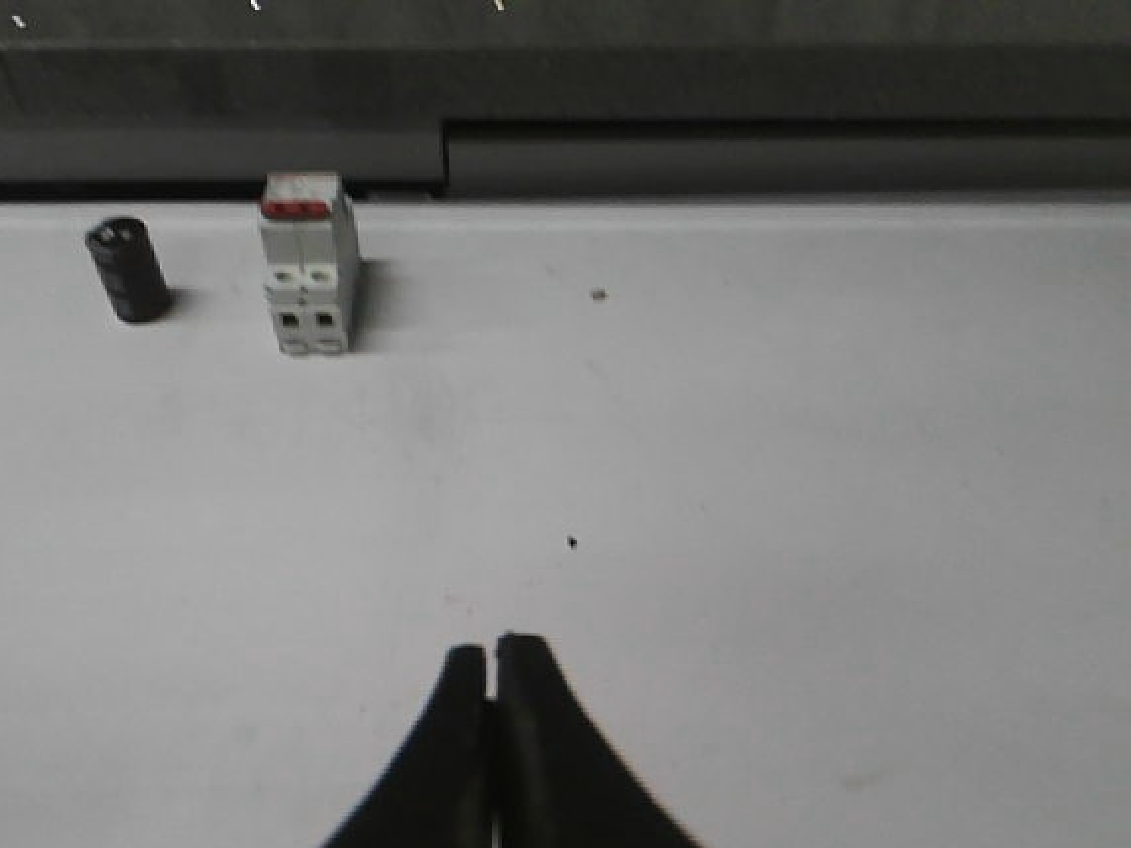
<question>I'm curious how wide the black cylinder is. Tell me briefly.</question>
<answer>Somewhere near 29mm.</answer>
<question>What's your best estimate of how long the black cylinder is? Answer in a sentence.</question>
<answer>I'd guess 53mm.</answer>
